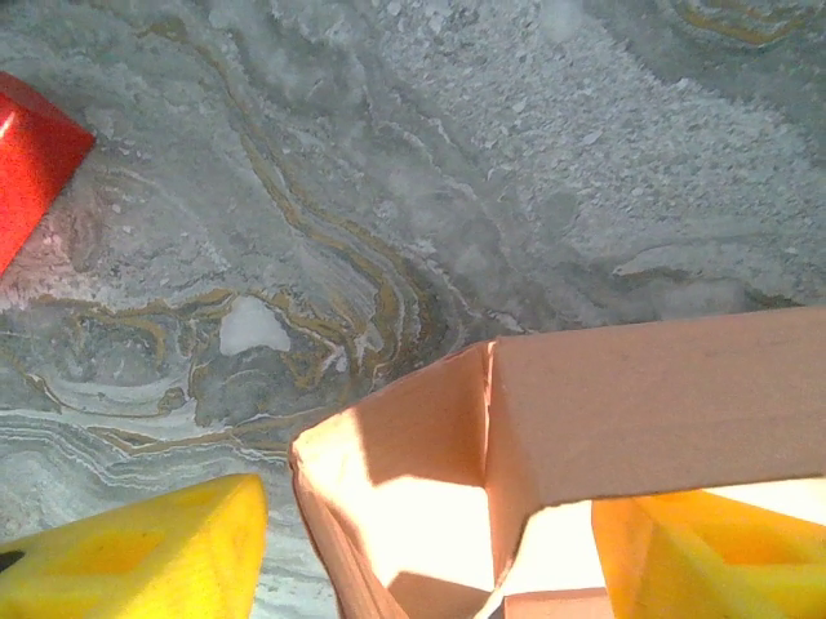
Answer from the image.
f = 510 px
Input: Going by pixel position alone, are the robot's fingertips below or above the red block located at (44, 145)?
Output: below
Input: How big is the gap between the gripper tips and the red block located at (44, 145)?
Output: about 135 millimetres
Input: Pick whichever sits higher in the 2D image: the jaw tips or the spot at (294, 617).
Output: the jaw tips
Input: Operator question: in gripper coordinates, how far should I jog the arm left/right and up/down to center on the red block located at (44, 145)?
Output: 102 millimetres to the left, 54 millimetres up
